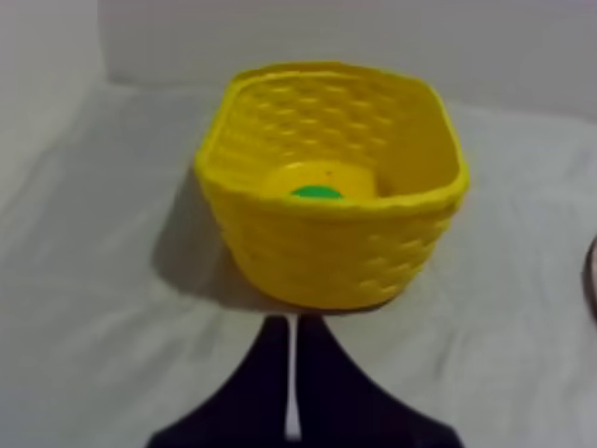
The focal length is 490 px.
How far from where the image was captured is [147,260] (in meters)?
0.411

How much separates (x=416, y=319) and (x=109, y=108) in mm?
512

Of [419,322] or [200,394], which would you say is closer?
[200,394]

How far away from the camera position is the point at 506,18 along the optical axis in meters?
0.595

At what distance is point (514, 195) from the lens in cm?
50.6

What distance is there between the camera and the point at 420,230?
0.315 metres

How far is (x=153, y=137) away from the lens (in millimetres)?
582

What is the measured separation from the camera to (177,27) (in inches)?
25.51

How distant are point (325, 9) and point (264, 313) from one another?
1.451ft

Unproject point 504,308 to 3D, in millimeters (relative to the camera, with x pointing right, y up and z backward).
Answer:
(172, -69, -378)

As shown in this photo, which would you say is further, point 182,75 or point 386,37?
point 182,75

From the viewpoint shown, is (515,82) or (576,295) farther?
(515,82)

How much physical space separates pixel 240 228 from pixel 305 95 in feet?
0.700

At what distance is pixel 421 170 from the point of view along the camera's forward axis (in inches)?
16.73

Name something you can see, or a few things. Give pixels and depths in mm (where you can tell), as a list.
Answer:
- basket (333, 217): 292 mm
- pear (316, 191)

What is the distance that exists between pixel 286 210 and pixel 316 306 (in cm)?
9.9

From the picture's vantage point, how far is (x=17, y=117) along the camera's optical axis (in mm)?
483

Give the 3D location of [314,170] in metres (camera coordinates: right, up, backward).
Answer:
(0.017, 0.057, -0.520)
